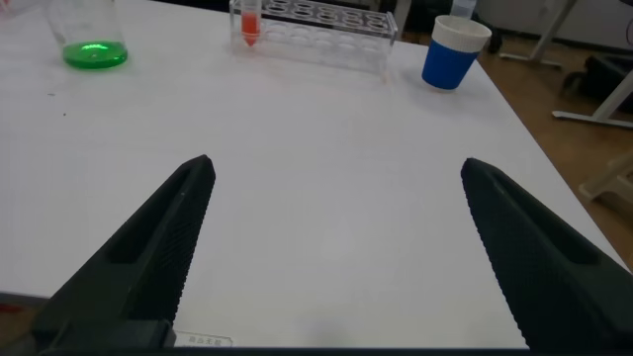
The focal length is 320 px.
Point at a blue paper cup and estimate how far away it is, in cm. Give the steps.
Position in the image: (460, 36)
Endpoints: (447, 89), (465, 19)
Apparent size = √((465 - 447)² + (89 - 19)²) = 72 px
True size ≈ 10.2 cm
Depth = focal length × true size / apparent size = 320 × 10.2 / 72 = 45.3 cm
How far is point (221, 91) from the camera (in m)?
0.413
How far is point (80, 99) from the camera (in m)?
0.362
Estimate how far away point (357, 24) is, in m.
0.490
